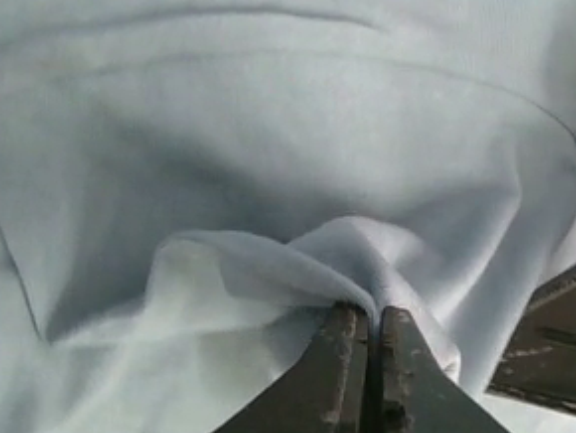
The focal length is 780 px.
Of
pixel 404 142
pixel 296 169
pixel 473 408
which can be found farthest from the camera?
pixel 404 142

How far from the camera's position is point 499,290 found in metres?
0.25

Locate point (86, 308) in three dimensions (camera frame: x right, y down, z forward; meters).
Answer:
(-0.044, 0.020, 0.177)

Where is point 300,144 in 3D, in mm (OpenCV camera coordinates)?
(4, -19, 207)

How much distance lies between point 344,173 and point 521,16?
91mm

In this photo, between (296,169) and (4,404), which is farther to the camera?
(296,169)

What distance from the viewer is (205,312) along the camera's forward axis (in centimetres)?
18.4

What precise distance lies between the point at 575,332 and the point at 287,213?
11.0 cm

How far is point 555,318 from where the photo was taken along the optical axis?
0.25m

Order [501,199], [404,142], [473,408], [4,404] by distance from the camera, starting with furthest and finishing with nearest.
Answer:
[501,199], [404,142], [4,404], [473,408]

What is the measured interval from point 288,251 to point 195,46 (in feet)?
0.17

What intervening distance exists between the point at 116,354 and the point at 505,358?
0.13m

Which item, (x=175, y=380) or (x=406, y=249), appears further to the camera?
(x=406, y=249)

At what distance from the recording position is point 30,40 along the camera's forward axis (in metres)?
0.16

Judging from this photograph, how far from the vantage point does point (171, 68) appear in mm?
179

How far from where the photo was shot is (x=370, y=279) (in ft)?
0.64

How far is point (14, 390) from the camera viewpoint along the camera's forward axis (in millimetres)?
174

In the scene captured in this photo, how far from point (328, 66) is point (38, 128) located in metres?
0.08

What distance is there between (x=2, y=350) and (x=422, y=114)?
0.13m

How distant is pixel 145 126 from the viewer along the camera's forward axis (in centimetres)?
18.0

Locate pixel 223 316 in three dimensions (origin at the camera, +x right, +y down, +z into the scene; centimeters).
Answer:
(-1.5, 2.4, 18.6)

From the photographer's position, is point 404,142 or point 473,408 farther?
point 404,142

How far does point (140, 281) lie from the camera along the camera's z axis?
0.18 m
